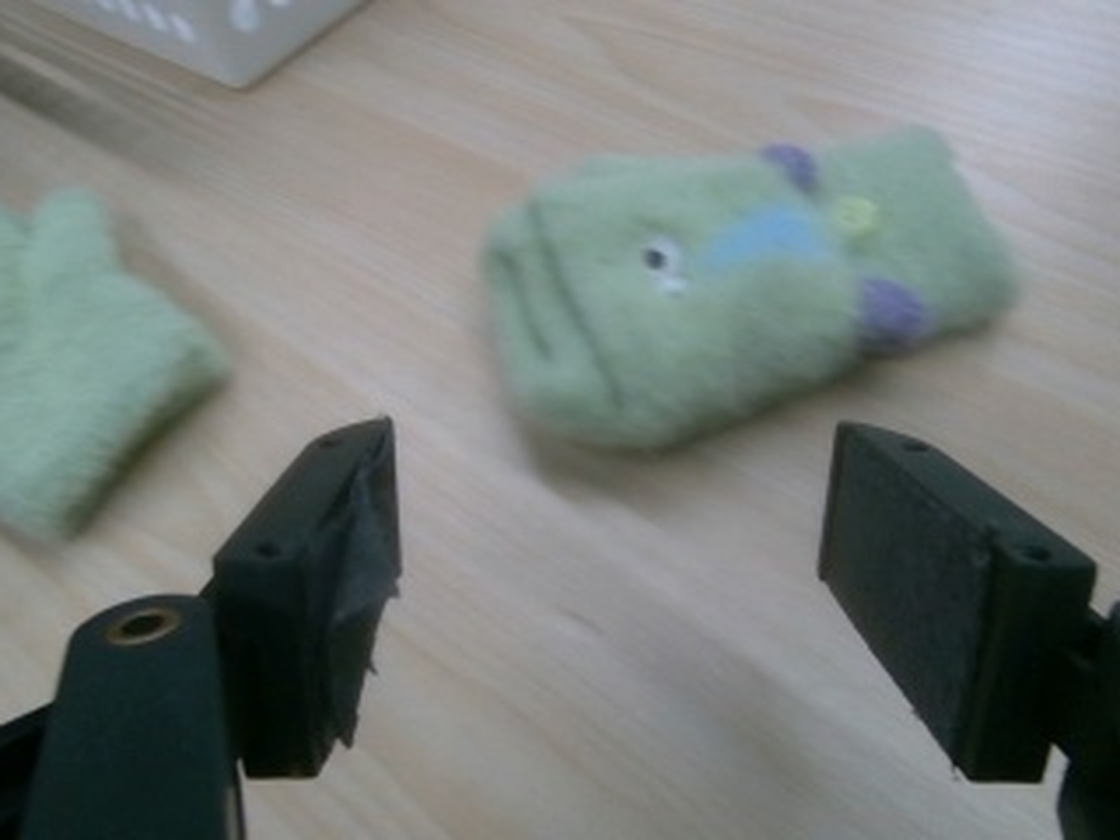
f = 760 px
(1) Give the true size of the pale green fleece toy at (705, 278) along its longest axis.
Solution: 11.1 cm.
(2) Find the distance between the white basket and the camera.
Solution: 23.7 cm.
